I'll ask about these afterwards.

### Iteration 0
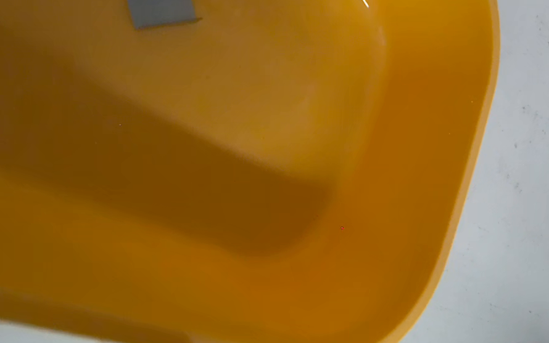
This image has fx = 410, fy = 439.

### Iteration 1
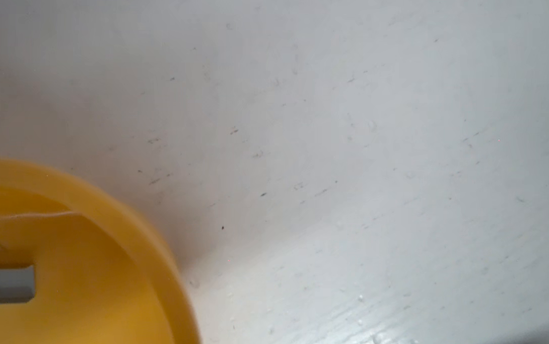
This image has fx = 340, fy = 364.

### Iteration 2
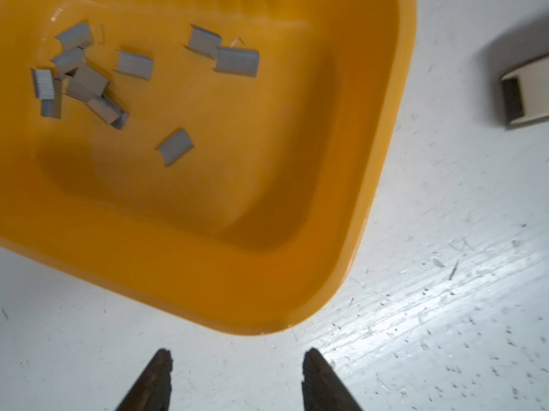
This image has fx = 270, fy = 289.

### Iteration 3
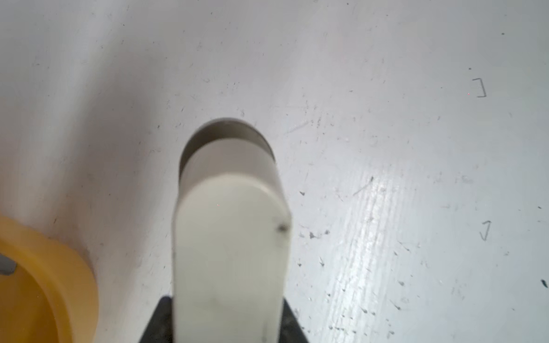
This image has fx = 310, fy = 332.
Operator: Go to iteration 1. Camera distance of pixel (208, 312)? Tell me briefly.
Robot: 137 mm, roughly.
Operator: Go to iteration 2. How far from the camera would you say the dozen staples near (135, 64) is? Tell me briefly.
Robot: Maybe 172 mm.
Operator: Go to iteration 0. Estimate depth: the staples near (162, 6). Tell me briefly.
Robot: Approximately 159 mm.
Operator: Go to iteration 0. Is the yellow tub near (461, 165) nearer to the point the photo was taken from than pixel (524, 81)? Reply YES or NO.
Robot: YES
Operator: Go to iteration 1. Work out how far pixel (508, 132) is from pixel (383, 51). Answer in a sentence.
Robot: I get 63 mm.
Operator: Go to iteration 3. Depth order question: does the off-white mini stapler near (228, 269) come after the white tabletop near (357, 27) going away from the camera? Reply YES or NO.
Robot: NO
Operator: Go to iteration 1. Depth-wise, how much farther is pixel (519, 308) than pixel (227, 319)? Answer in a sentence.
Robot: Pixel (519, 308) is farther by 22 mm.
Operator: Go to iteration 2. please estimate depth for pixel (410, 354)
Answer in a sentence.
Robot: It's roughly 178 mm from the lens.
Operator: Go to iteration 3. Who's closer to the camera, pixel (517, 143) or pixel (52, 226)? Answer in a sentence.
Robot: Pixel (52, 226) is closest.
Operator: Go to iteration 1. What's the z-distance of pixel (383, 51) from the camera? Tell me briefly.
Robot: Around 149 mm.
